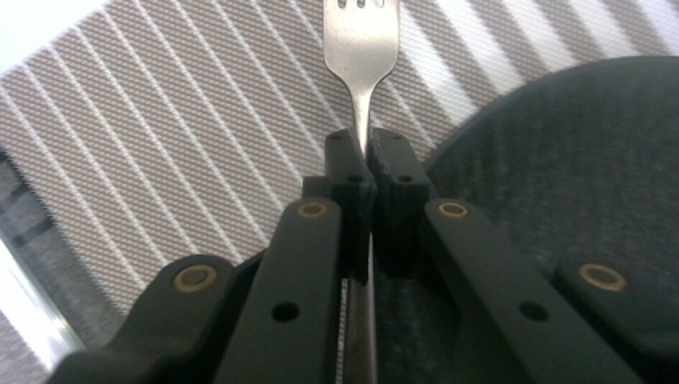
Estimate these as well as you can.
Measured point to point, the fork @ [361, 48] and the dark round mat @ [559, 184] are 0.089 m apart.
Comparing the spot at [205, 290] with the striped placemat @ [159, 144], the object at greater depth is the striped placemat @ [159, 144].
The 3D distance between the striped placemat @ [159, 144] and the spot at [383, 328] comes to 0.107 m.
